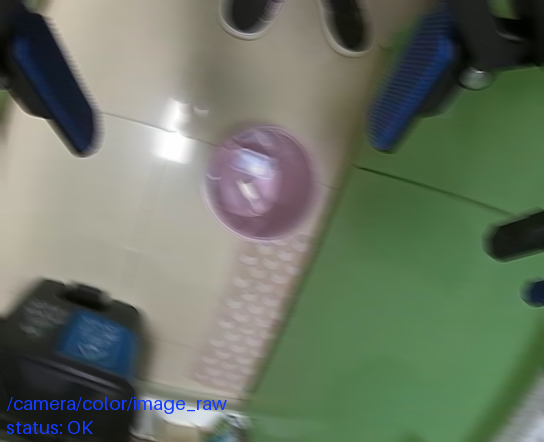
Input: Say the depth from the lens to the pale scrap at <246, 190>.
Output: It's about 0.778m away.
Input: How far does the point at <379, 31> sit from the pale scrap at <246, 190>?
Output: Estimated: 0.620m.
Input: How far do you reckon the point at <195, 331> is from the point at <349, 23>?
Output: Straight line: 0.986m.
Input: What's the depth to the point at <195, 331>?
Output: Depth: 0.957m.
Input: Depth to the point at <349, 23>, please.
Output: It's roughly 0.792m from the lens.
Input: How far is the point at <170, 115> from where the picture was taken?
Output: It's about 0.790m away.
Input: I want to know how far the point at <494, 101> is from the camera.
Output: I'd say 0.426m.
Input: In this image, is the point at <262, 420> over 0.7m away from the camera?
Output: Yes.
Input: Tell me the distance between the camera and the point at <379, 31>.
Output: That's 0.848m.
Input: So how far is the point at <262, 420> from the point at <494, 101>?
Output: The distance is about 0.939m.
